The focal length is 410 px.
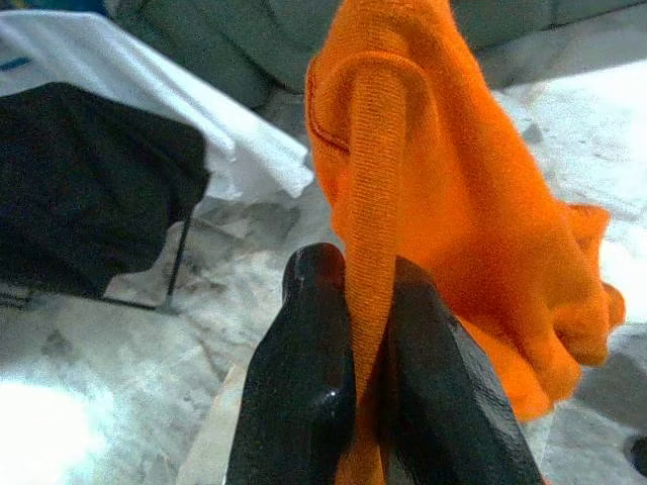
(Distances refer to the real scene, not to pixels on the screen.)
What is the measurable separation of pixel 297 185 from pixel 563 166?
0.57 meters

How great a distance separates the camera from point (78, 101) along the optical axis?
57.3cm

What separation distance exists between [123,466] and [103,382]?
270 mm

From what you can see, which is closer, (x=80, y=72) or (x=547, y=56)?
(x=80, y=72)

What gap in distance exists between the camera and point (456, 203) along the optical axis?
0.332 feet

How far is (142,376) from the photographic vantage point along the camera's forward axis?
118.9cm

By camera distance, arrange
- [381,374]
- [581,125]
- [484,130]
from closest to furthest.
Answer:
[381,374] < [484,130] < [581,125]

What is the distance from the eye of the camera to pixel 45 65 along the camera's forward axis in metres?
0.63

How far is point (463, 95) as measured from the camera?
84 millimetres

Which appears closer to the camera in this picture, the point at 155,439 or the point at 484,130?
the point at 484,130

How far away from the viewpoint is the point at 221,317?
111.5 centimetres

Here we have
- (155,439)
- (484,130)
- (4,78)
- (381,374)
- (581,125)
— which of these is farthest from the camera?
(155,439)

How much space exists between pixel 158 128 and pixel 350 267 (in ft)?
2.21

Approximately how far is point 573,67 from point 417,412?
1084mm

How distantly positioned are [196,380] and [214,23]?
2.959 ft

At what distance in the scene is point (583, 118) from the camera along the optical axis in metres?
0.86

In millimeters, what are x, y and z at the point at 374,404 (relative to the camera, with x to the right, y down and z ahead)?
(8, 27, 68)

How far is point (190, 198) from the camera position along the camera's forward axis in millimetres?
735

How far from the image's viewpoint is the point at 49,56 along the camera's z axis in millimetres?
624

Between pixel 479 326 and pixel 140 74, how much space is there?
72.4 cm

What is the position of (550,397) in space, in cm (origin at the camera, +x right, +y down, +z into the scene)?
(7.0, 4.9, 12.7)

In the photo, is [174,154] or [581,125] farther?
[581,125]

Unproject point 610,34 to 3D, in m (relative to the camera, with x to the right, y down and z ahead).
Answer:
(0.622, -0.455, 0.894)
